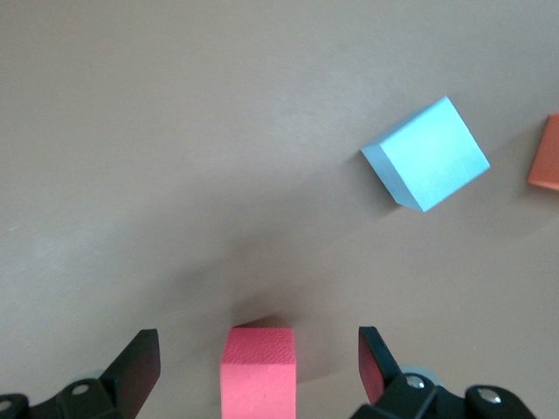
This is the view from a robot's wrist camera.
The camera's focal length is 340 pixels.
Q: If I drew a straight line from the orange cube at (545, 154) to the spot at (502, 44), how long would it be?
A: They're about 3.9 inches apart.
Q: How far off is the loose red block at (259, 371) from whoever took this picture?
A: About 10.5 inches from the camera.
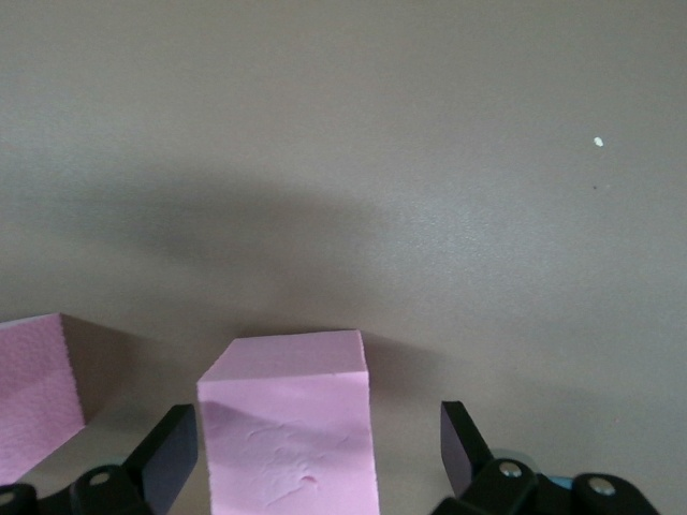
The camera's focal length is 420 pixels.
Q: If I drew a straight line from the spot at (237, 76) to the spot at (595, 422), how long would it be?
A: They're about 9.8 inches apart.
Q: How far off is the pink block at (289, 430) from whoever took this picture?
A: About 5.8 inches from the camera.
